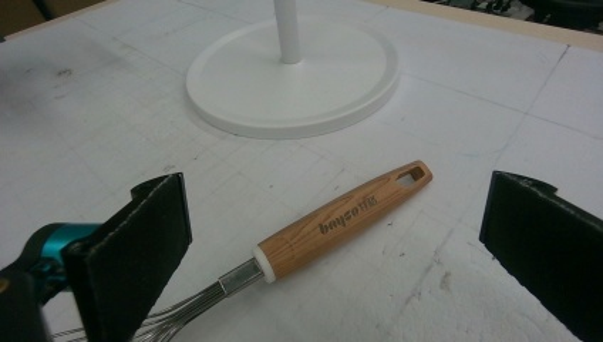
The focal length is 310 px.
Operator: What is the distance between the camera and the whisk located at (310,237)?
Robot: about 16cm
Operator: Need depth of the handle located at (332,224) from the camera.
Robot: about 16cm
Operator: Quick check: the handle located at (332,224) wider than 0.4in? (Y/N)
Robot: Y
